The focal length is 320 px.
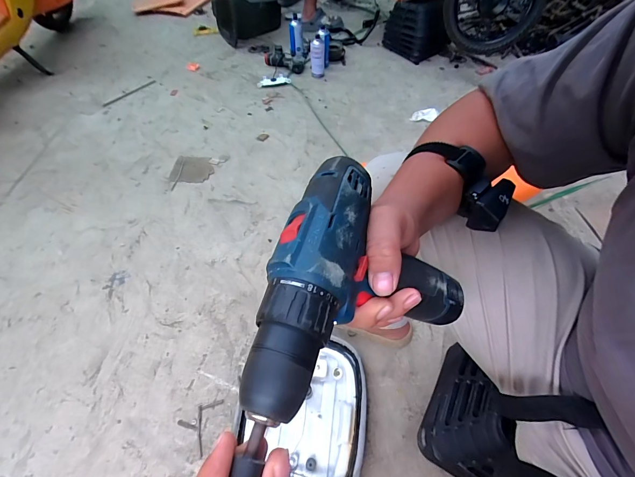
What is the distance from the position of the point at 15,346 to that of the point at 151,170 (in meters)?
0.624

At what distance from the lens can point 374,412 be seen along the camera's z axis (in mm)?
706

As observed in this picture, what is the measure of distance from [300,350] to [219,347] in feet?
2.319

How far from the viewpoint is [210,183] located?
108.8cm

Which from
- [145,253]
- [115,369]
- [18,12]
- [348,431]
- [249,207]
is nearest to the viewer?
[348,431]

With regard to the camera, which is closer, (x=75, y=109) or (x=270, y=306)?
(x=270, y=306)

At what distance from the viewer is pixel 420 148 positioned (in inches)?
14.22

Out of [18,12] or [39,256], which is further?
[18,12]

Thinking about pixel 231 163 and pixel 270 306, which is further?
pixel 231 163

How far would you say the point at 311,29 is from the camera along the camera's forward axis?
1.497 meters

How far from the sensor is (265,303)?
0.186 meters

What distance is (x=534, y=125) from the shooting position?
0.311 m

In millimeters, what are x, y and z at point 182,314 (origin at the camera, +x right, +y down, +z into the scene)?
(-362, 203, 844)

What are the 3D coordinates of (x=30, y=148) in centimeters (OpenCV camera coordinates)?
(-102.2, -31.9, 112.2)

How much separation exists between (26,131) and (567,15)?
2385 mm

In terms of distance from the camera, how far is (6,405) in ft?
2.306

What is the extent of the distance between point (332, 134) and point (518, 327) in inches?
40.71

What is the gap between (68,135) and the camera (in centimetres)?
116.5

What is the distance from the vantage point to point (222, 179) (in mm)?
1110

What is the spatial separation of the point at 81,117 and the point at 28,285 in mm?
708

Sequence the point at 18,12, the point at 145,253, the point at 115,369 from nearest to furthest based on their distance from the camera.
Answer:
1. the point at 115,369
2. the point at 145,253
3. the point at 18,12

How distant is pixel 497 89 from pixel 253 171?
896mm

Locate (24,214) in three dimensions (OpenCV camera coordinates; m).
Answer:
(-0.922, -0.077, 0.991)
